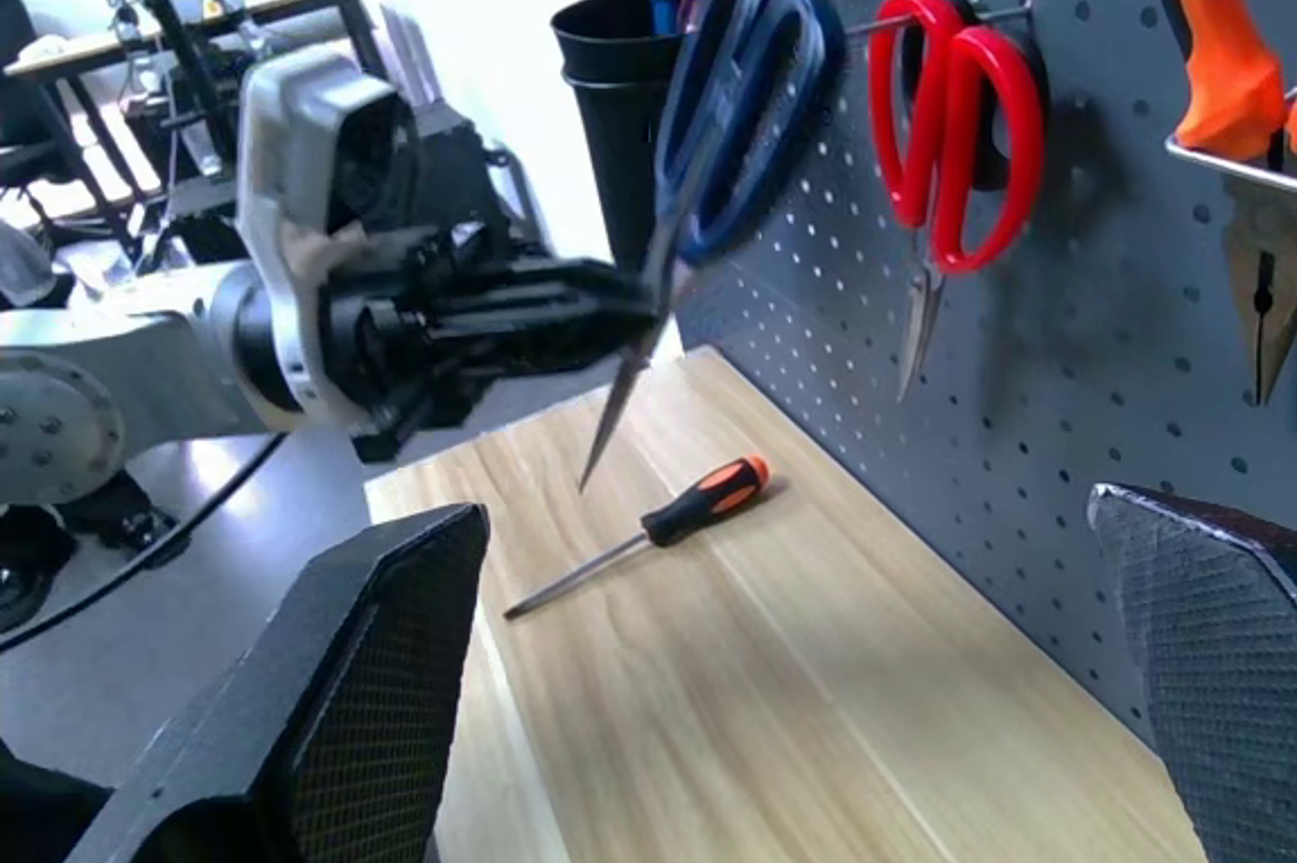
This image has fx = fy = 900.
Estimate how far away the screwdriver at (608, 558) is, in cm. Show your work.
Actual span ≈ 17.9 cm
Opposite edges: (507, 618), (767, 467)
Span in pixels = √((767 - 507)² + (618 - 467)²) = 301 px
Distance = focal length × actual span / span in pixels = 900 × 17.9 / 301 = 53.5 cm
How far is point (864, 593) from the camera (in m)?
0.47
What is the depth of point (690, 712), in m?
0.43
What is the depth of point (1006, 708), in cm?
39.5
